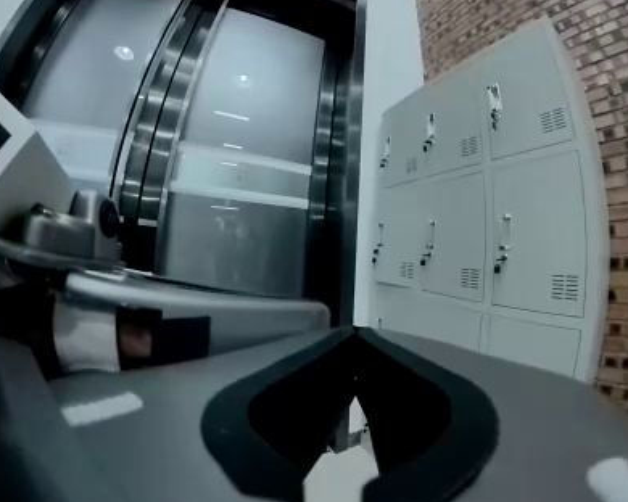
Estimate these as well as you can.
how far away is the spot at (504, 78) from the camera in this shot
50.1 cm

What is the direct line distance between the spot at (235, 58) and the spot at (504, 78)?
130.5 cm

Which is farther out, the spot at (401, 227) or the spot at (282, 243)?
The spot at (282, 243)

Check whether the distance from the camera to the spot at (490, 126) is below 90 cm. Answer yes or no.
Yes

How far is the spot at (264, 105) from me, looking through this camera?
115.8 cm

